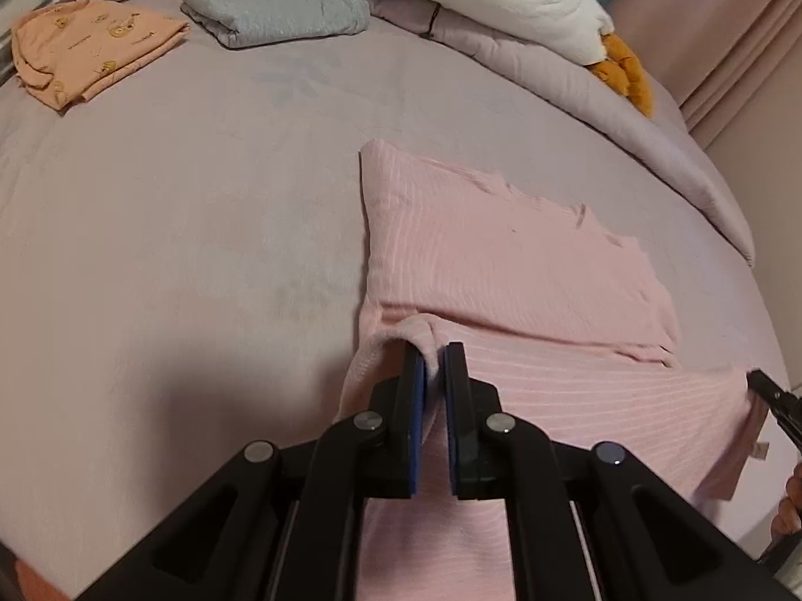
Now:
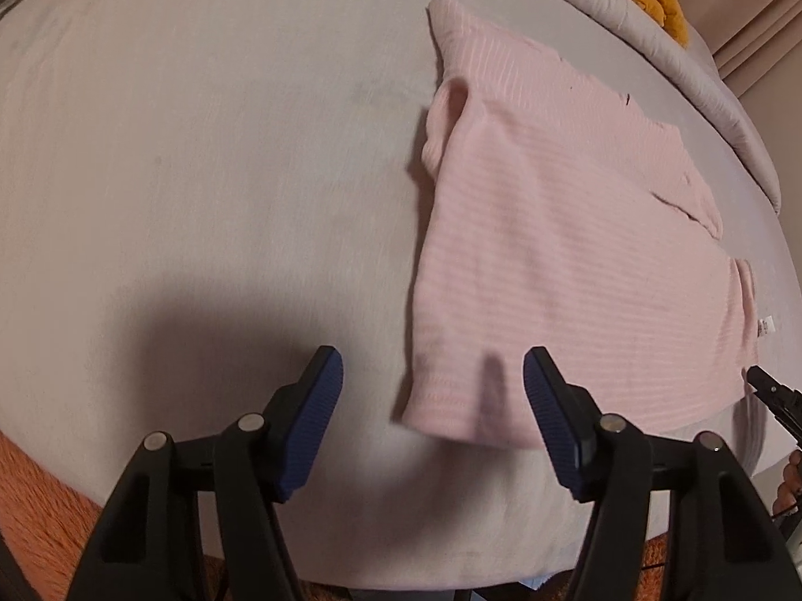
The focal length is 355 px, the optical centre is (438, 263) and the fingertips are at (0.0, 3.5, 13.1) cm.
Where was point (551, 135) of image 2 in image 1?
[480, 315]
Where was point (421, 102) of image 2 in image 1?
[342, 303]
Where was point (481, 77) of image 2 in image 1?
[406, 266]
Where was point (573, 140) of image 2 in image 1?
[508, 305]
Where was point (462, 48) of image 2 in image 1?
[387, 228]
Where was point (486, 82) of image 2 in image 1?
[411, 270]
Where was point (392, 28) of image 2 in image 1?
[319, 195]
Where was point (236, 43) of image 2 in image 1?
[163, 234]
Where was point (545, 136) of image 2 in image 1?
[475, 321]
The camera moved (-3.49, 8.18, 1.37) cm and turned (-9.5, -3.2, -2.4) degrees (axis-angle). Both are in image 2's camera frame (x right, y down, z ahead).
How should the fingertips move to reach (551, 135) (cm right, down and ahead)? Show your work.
Match in image 1: (480, 315)
Lens distortion: too large to triangulate
Depth ≈ 21.7 cm
Right of the camera ≈ 7.5 cm
Down from the camera ≈ -8.5 cm
From the fingertips = (right, down, depth) - fingertips = (7.5, -8.5, 21.7) - (0.0, 3.5, 13.1) = (7.5, -12.0, 8.6) cm
Between the fingers? no
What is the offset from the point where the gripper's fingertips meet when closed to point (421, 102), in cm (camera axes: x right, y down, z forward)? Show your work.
Match in image 1: (342, 303)
Lens distortion: too large to triangulate
Depth ≈ 19.3 cm
Right of the camera ≈ -1.0 cm
Down from the camera ≈ -9.4 cm
From the fingertips = (right, down, depth) - fingertips = (-1.0, -9.4, 19.3) - (0.0, 3.5, 13.1) = (-1.0, -12.9, 6.2) cm
Between the fingers? no
